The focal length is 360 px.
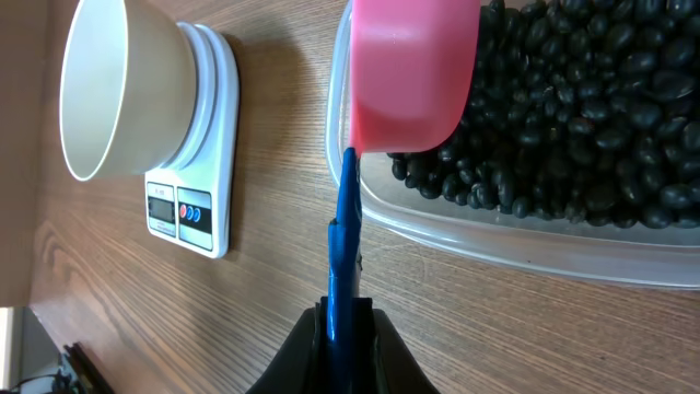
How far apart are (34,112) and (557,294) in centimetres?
111.5

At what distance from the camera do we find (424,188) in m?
0.169

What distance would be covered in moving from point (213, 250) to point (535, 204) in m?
0.272

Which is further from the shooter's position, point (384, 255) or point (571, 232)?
point (384, 255)

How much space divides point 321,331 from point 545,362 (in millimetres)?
144

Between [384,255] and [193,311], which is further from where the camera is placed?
[193,311]

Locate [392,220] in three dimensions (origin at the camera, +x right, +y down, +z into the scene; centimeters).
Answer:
(1.9, 1.0, 14.4)

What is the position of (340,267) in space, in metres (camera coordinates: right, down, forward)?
(-0.001, 0.017, 0.083)

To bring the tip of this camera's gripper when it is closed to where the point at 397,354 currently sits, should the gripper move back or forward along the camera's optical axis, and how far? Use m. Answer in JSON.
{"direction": "back", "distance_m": 0.027}

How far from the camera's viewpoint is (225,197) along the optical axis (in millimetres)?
319

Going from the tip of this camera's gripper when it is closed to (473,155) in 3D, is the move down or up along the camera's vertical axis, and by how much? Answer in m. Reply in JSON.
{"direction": "up", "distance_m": 0.053}

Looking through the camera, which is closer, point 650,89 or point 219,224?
point 650,89

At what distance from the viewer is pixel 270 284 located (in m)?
0.297

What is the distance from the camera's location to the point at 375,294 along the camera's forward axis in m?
0.231

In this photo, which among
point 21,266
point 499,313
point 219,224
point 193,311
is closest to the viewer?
point 499,313

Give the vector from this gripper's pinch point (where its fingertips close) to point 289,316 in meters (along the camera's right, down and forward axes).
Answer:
(-0.045, 0.061, 0.188)

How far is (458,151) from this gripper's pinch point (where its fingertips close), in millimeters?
104

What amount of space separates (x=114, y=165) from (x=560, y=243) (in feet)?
0.975

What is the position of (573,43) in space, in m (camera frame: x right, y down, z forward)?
(0.094, -0.063, 0.145)

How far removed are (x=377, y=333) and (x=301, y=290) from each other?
207 millimetres

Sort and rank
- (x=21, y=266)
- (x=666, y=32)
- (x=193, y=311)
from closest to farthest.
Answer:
1. (x=666, y=32)
2. (x=193, y=311)
3. (x=21, y=266)

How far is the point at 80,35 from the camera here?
0.333 metres

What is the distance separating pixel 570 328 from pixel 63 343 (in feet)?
2.820

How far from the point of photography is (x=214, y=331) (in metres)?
0.349

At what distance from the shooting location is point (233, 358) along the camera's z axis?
0.328m

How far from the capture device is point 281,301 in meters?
0.289

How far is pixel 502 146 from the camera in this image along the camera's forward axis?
0.515ft
